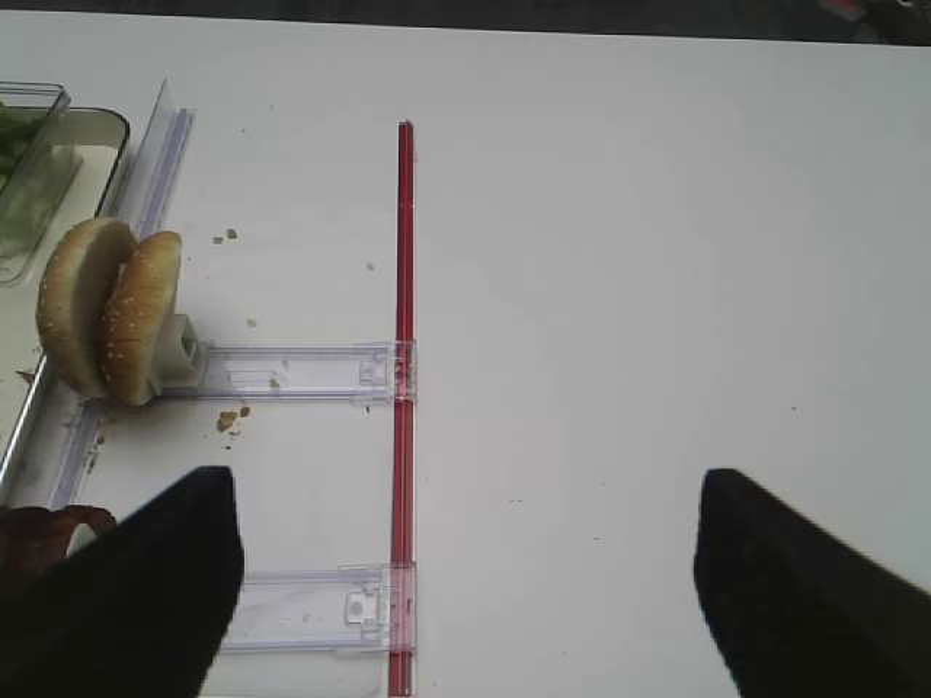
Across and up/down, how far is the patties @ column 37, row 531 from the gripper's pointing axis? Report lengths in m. left by 0.174, down by 0.110
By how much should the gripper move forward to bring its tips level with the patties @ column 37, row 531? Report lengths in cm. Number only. 14.2
